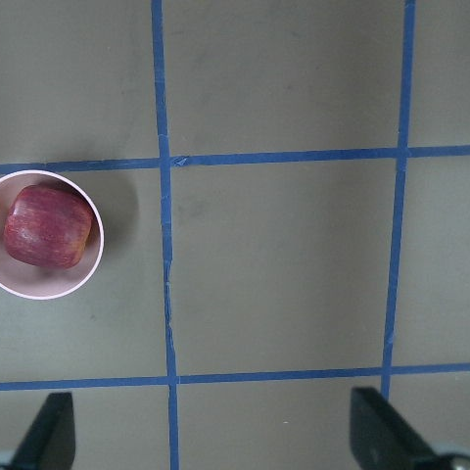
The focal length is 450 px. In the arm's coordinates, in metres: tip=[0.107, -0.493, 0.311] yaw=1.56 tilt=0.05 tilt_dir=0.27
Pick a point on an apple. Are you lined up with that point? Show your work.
Apple: at (50, 220)
Going straight down, the gripper lands at: (185, 247)
Error right in the picture ≈ -0.119 m
Error up in the picture ≈ 0.039 m
Picture right, in the arm's axes = (cos(yaw), sin(yaw)) = (cos(1.56), sin(1.56)) = (0.011, 1.000)
Picture up, in the arm's axes = (-sin(yaw), cos(yaw)) = (-1.000, 0.011)
Move = error right × picture right + error up × picture up = -0.119 × (0.011, 1.000) + 0.039 × (-1.000, 0.011) = (-0.040, -0.119) m
Goal = tip + move = (0.107, -0.493) + (-0.040, -0.119) = (0.067, -0.612) m
Length of the move = √((-0.040)² + (-0.119)²) = 0.126 m
Lined up (within 0.02 m)? 0.126 ≥ 0.02, so no
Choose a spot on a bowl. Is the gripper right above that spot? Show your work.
Bowl: at (28, 281)
Going straight down, the gripper lands at: (185, 247)
Error right in the picture ≈ -0.151 m
Error up in the picture ≈ -0.022 m
Picture right, in the arm's axes = (cos(yaw), sin(yaw)) = (cos(1.56), sin(1.56)) = (0.011, 1.000)
Picture up, in the arm's axes = (-sin(yaw), cos(yaw)) = (-1.000, 0.011)
Move = error right × picture right + error up × picture up = -0.151 × (0.011, 1.000) + (-0.022) × (-1.000, 0.011) = (0.020, -0.151) m
Goal = tip + move = (0.107, -0.493) + (0.020, -0.151) = (0.127, -0.644) m
Length of the move = √(0.020² + (-0.151)²) = 0.152 m
Lined up (within 0.02 m)? 0.152 ≥ 0.02, so no
